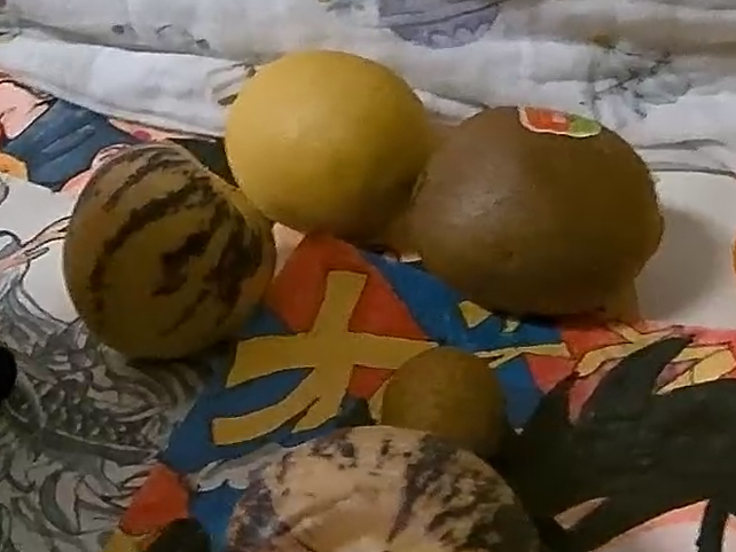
- If an object at the centre and the striped round melon at pixel (170, 259) were listed from left to right, would the striped round melon at pixel (170, 259) be listed before or after the centre object?
- before
- Starting at the brown fruit at pixel (533, 212) in the picture, which horizontal direction leads away from the yellow fruit at pixel (329, 140), right or left?
- right
- Which way should a virtual pan shift the view, right or left, so that the brown fruit at pixel (533, 212) drifts toward the centre?
- right
- Approaching the striped round melon at pixel (170, 259) to sweep it apart from the yellow fruit at pixel (329, 140): come at it from the right or left, in camera terms?
- right
